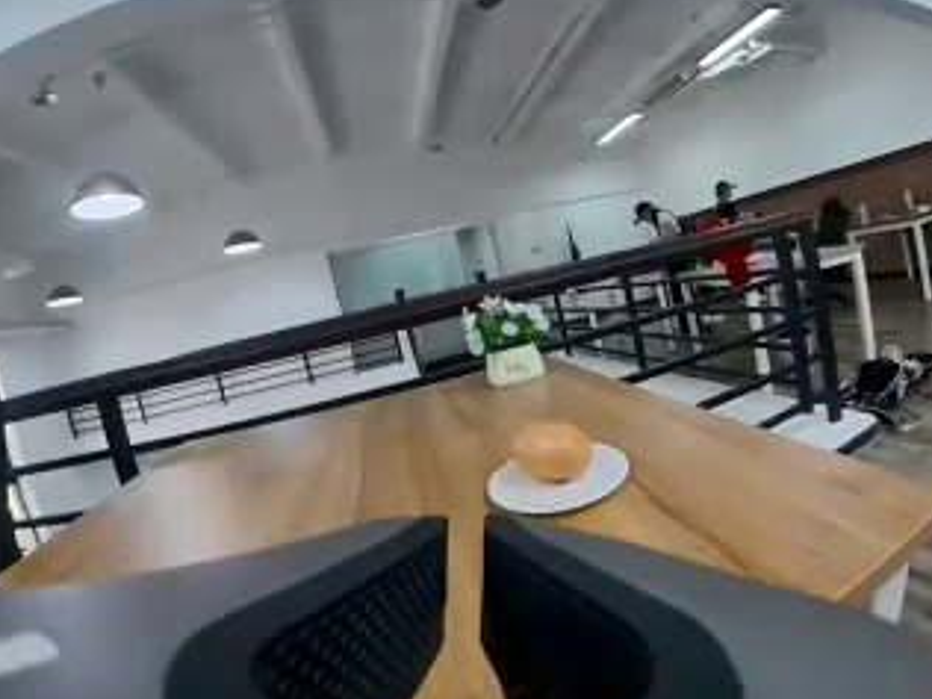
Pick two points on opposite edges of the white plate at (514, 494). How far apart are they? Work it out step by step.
Real size ≈ 14.6 cm
Opposite edges: (491, 495), (627, 468)
Size in the image = √((627 − 491)² + (495 − 468)²) = 139 px
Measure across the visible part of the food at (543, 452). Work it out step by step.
Real size ≈ 8.0 cm
Opposite edges: (514, 452), (591, 452)
Size in the image = 591 − 514 = 77 px
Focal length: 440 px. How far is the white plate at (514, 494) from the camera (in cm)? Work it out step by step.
Depth = focal length × real size ÷ size in the image = 440 × 14.6 ÷ 139 = 46.2 cm
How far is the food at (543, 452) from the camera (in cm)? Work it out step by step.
Depth = focal length × real size ÷ size in the image = 440 × 8.0 ÷ 77 = 45.7 cm
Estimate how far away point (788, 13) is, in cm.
339.3
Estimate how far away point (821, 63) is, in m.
3.535
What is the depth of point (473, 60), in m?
4.685
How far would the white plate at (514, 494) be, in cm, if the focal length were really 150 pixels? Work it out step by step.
Depth = focal length × real size ÷ size in the image = 150 × 14.6 ÷ 139 = 15.8 cm
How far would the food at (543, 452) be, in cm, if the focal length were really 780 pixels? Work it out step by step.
Depth = focal length × real size ÷ size in the image = 780 × 8.0 ÷ 77 = 81.0 cm
